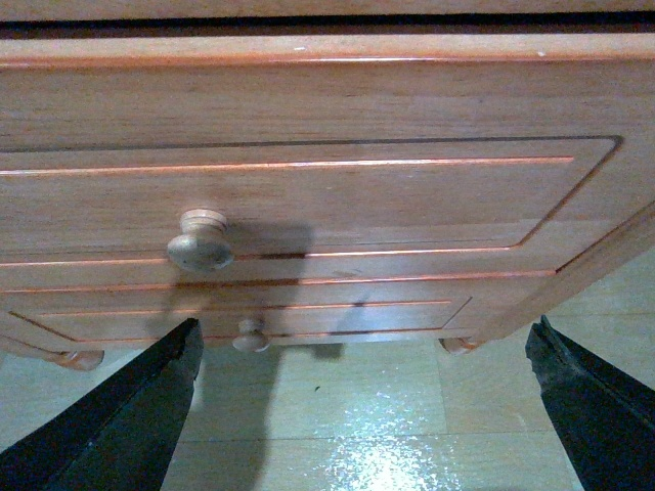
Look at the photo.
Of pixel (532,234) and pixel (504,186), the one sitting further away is pixel (532,234).
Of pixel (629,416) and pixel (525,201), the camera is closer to pixel (629,416).
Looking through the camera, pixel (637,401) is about 7.1 cm away.
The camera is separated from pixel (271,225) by 14.4 cm.
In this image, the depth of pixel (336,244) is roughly 16.1 cm.
